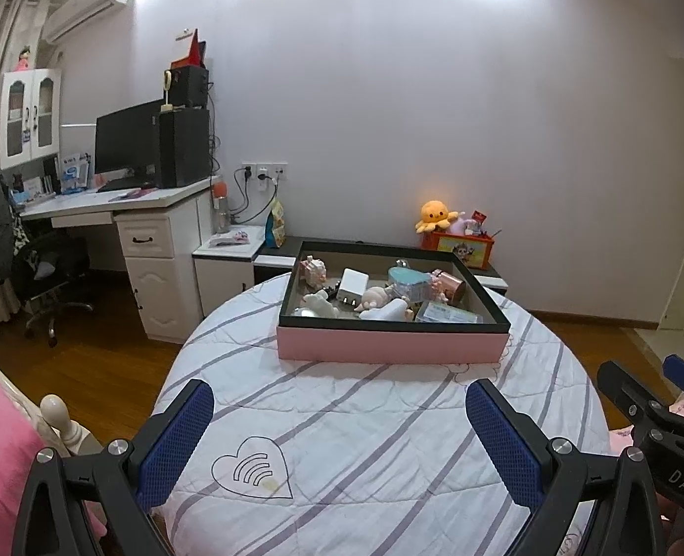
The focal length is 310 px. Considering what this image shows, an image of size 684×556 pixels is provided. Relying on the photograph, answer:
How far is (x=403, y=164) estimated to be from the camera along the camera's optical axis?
1442 millimetres

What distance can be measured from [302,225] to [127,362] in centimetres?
115.7

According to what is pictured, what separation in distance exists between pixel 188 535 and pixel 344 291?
1.182ft

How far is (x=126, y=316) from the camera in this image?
4.846 ft

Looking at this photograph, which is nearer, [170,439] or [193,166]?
[170,439]

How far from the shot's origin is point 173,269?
1.157m

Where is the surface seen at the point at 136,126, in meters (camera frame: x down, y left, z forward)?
(-0.828, 1.089, 1.212)

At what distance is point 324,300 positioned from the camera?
36.7 centimetres

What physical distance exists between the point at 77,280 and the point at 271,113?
1592 millimetres

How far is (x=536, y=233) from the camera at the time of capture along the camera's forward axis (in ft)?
5.047

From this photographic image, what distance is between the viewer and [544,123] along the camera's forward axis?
1256mm

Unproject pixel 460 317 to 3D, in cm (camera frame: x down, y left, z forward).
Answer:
(5.1, -15.8, 38.2)

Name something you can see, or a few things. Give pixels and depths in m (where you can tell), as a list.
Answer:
- striped quilt [344,463]: 0.223 m
- teal round tin [409,279]: 0.411 m
- office chair [48,275]
- flat card pack [448,313]: 0.391 m
- orange plush [436,215]: 1.376 m
- monitor [127,141]: 1.243 m

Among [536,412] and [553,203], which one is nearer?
[536,412]

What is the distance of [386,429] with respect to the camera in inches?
10.28

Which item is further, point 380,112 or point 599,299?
point 599,299

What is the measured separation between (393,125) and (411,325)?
132.2 cm

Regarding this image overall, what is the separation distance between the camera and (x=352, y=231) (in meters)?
1.612
